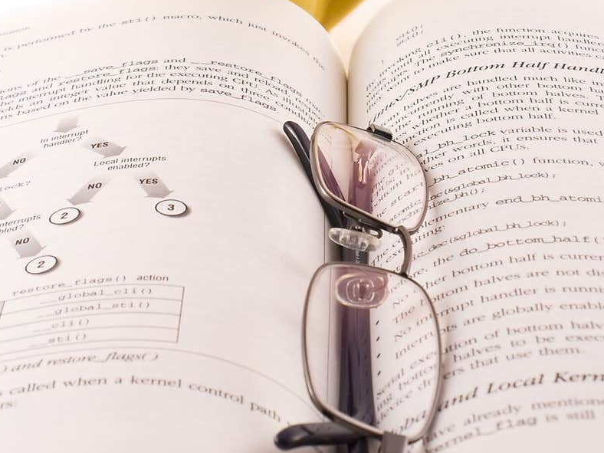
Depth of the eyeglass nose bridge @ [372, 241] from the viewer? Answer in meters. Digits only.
0.460
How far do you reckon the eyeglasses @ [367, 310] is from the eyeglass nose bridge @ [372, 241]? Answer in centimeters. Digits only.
2.6
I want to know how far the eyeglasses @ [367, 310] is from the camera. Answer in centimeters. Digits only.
44.1
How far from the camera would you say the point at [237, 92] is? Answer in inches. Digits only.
19.5
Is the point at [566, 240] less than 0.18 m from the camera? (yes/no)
No.
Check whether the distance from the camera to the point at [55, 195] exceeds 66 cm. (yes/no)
No.
